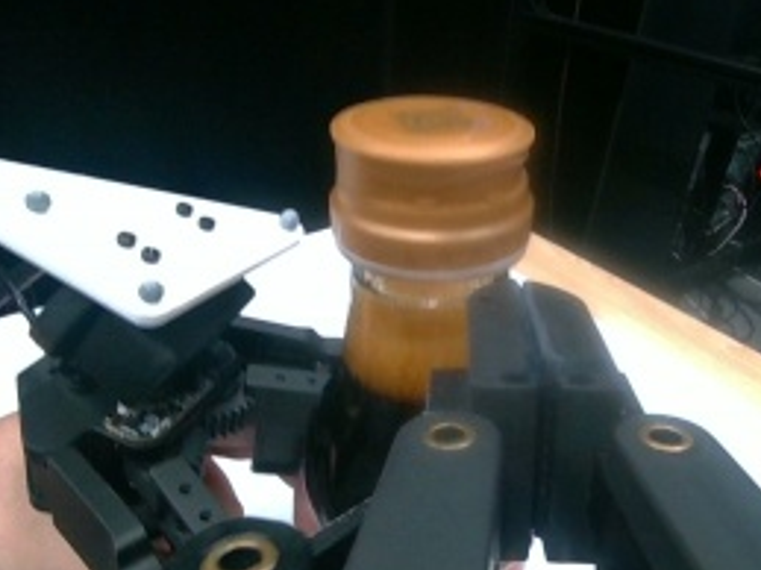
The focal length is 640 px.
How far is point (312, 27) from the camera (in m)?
1.06
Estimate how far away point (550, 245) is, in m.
0.64
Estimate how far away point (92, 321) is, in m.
0.16
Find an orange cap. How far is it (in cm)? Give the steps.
Location: (433, 207)
Edge pixels: (336, 186), (527, 186)
Size in pixels = 527 − 336 = 191 px
Real size ≈ 3.7 cm
Depth = focal length × real size ÷ size in pixels = 640 × 3.7 ÷ 191 = 12.4 cm
